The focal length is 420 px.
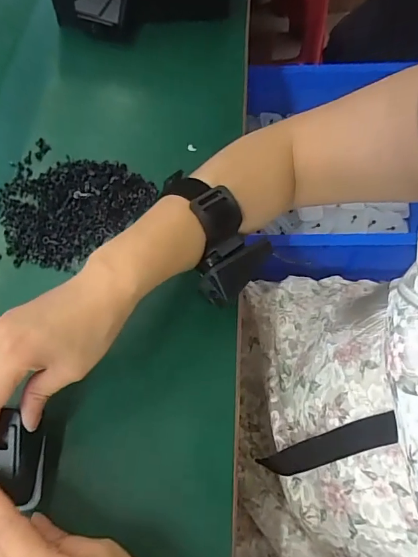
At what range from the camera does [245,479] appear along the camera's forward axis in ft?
1.38

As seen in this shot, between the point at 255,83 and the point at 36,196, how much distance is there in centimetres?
53.5

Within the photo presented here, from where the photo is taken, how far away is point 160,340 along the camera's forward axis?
37.1 cm

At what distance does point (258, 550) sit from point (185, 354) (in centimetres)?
20.6

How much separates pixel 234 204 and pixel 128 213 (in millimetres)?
138

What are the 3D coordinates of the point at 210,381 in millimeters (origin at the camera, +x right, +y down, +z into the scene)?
(-1, 97, 388)

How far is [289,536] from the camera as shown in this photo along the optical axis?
1.285 feet

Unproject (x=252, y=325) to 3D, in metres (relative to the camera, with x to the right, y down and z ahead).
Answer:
(0.047, 0.057, 0.497)

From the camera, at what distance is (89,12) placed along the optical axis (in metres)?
0.51

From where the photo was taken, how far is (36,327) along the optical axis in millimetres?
249

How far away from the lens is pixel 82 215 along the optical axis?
40.8 cm

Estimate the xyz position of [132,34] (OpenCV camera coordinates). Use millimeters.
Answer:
(-105, -321, 553)

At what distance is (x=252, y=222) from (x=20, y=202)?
0.24m

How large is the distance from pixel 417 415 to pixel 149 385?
8.12 inches

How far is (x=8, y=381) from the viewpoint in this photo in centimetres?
24.4

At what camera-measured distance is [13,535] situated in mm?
235

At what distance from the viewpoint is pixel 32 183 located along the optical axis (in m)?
0.43

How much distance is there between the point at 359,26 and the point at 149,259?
815 mm
